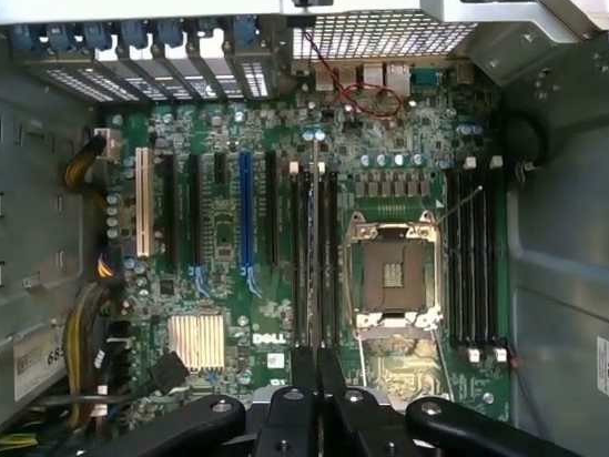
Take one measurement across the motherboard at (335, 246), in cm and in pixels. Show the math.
Physical size ≈ 31.4 cm
Endpoints: (109, 257), (505, 239)
Size in the image = √((505 − 109)² + (257 − 239)²) = 396 px
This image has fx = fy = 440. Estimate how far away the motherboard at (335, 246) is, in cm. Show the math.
Distance from the camera = focal length × physical size / size in the image = 440 × 31.4 / 396 = 34.9 cm
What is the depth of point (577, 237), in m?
0.26
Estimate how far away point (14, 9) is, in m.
0.21
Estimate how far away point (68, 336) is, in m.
0.27
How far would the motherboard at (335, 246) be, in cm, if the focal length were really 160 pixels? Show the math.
Distance from the camera = focal length × physical size / size in the image = 160 × 31.4 / 396 = 12.7 cm
